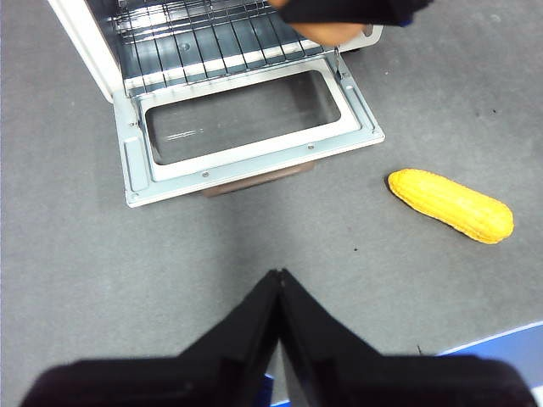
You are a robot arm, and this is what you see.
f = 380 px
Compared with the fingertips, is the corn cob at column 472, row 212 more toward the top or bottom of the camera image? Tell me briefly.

The corn cob at column 472, row 212 is nearer the top of the camera image than the fingertips.

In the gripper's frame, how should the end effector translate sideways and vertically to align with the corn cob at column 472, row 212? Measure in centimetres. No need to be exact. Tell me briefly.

The gripper should go 20 centimetres right and 8 centimetres down.

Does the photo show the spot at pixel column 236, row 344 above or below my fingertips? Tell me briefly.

In the photo, the spot at pixel column 236, row 344 is below the fingertips.

